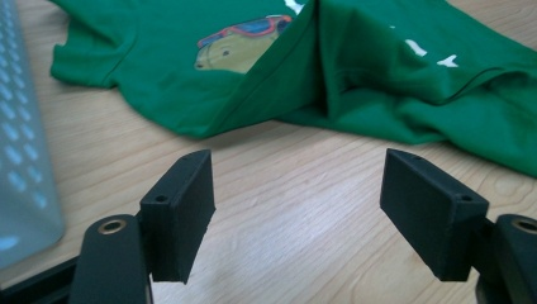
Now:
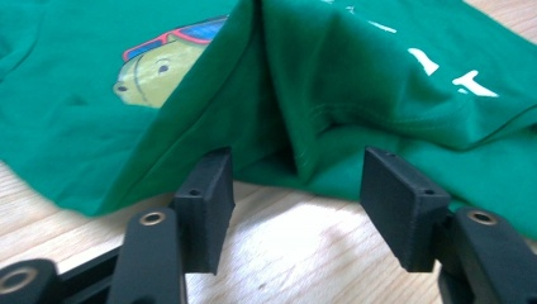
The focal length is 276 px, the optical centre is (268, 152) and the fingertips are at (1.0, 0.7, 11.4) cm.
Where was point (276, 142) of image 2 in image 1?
[311, 95]
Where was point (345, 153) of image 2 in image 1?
[357, 105]
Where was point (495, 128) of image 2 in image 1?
[460, 87]
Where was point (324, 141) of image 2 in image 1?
[344, 97]
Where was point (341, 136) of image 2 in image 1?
[354, 94]
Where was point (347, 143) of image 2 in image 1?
[359, 99]
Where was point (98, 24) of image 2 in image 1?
[175, 23]
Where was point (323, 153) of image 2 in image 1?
[343, 104]
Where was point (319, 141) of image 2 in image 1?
[341, 97]
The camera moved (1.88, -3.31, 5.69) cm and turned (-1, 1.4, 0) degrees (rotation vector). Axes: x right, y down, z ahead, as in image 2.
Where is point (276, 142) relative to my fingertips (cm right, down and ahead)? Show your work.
Match in image 1: (311, 95)
Lens distortion: small
With the camera's turn undone = (311, 95) rotated by (1, -1.4, 0) degrees = (304, 90)
Shift in y = 90 - 142 = -52 px
Pixels from centre = 90 - 152 = -62 px
Depth = (focal length * move down - pixels from centre * move ahead) / shift = (276 * (-3.31) - (-62) * 5.69) / (-52) = (-913.56 - (-352.78)) / (-52) = -560.78 / (-52) = 10.8 cm
Right of the camera = (x - centre x) * depth / focal length = (276 - 268) * 10.8 / 276 = 0.3 cm
Down from the camera = (y - centre y) * depth / focal length = (142 - 152) * 10.8 / 276 = -0.4 cm
Offset = (right, down, depth) - fingertips = (0.3, -0.4, 10.8) - (1.0, 0.7, 11.4) = (-0.7, -1.1, -0.6) cm
Between the fingers? maybe
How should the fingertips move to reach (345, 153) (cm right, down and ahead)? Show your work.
Match in image 1: (357, 105)
Lens distortion: small
With the camera's turn undone = (357, 105) rotated by (1, -1.4, 0) degrees = (350, 100)
Shift in y = 100 - 153 = -53 px
Pixels from centre = 100 - 152 = -52 px
Depth = (focal length * move down - pixels from centre * move ahead) / shift = (276 * (-3.31) - (-52) * 5.69) / (-53) = (-913.56 - (-295.88)) / (-53) = -617.68 / (-53) = 11.7 cm
Right of the camera = (x - centre x) * depth / focal length = (345 - 268) * 11.7 / 276 = 3.3 cm
Down from the camera = (y - centre y) * depth / focal length = (153 - 152) * 11.7 / 276 = 0.0 cm
Offset = (right, down, depth) - fingertips = (3.3, 0.0, 11.7) - (1.0, 0.7, 11.4) = (2.3, -0.7, 0.3) cm
Between the fingers? maybe
